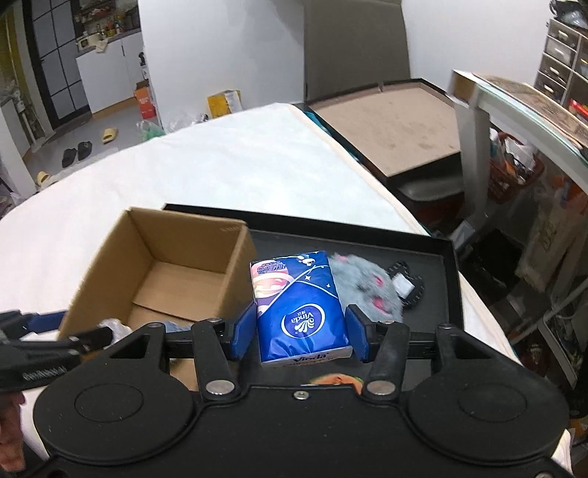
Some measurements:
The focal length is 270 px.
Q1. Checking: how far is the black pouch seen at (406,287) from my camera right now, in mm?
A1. 298 mm.

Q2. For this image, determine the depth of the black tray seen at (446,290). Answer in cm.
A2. 31.5 cm.

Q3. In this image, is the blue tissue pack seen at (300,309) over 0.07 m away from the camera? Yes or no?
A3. Yes.

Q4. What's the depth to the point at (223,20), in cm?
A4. 107.8 cm.

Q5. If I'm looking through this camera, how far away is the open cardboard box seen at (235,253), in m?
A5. 0.239 m.

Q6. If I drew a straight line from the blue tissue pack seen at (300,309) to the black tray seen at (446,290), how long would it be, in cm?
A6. 25.9 cm.

